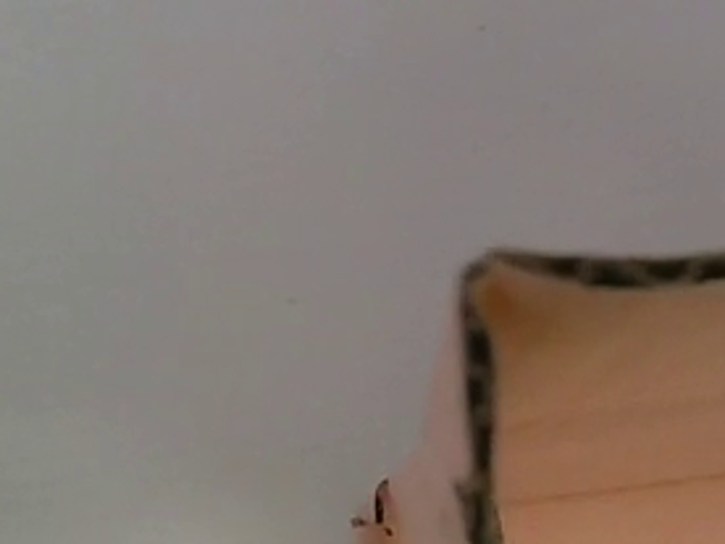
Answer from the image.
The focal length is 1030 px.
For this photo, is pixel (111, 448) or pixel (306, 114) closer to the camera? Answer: pixel (111, 448)
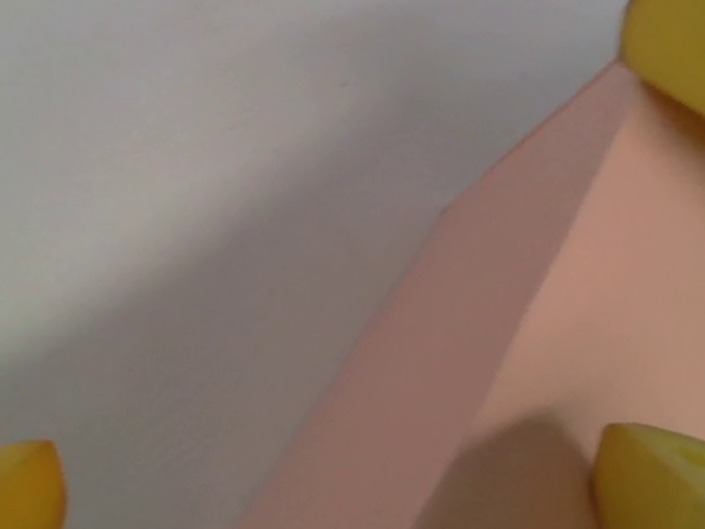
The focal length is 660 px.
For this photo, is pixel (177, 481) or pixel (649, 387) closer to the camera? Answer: pixel (649, 387)
